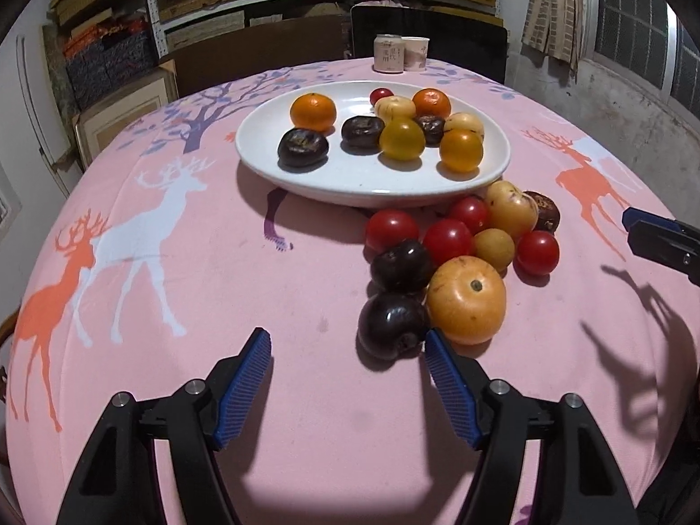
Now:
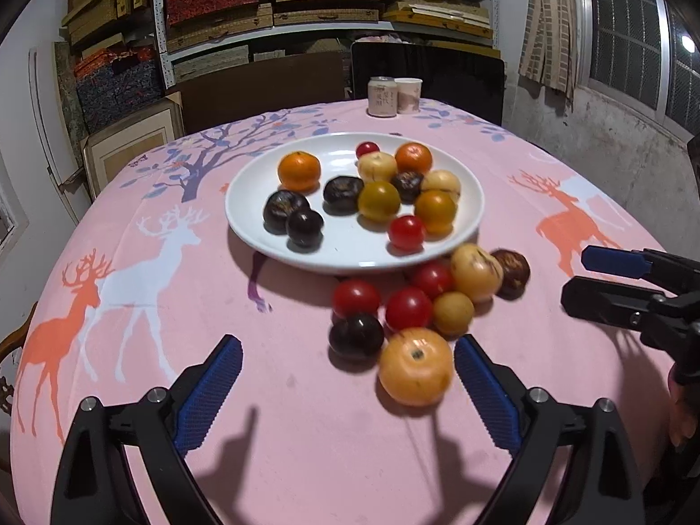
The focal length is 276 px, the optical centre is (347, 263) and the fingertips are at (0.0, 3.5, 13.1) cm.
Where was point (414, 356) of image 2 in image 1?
[471, 287]
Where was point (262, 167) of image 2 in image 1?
[273, 110]
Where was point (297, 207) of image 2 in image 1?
[315, 143]
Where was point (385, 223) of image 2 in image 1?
[409, 161]
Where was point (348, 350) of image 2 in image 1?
[391, 282]
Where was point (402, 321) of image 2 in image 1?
[444, 255]
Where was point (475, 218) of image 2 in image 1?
[504, 158]
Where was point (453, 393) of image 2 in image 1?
[500, 334]
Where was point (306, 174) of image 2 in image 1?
[322, 114]
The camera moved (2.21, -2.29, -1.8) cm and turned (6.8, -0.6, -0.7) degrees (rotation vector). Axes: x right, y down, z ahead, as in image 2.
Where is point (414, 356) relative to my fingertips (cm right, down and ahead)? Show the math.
In image 1: (471, 287)
Lens distortion: small
Without the rotation = (471, 287) rotated by (-6.8, 0.6, 0.7) degrees = (476, 322)
Parallax in x = 476 − 414 = 62 px
Pixels from centre = 476 − 347 = 129 px
Depth = (focal length × move right − pixels from centre × move ahead) / parallax = (276 × 2.21 − 129 × (-1.8)) / 62 = (609.96 − (-232.2)) / 62 = 842.16 / 62 = 13.6 cm
Right of the camera ≈ 3.5 cm
Down from the camera ≈ 4.9 cm
Offset = (right, down, depth) − fingertips = (3.5, 4.9, 13.6) − (0.0, 3.5, 13.1) = (3.5, 1.4, 0.5) cm
Between the fingers? maybe
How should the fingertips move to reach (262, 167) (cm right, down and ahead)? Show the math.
In image 1: (273, 110)
Lens distortion: too large to triangulate
Depth by eye ≈ 30.3 cm
Right of the camera ≈ -10.1 cm
Down from the camera ≈ -11.4 cm
Offset = (right, down, depth) − fingertips = (-10.1, -11.4, 30.3) − (0.0, 3.5, 13.1) = (-10.1, -14.9, 17.2) cm
Between the fingers? no
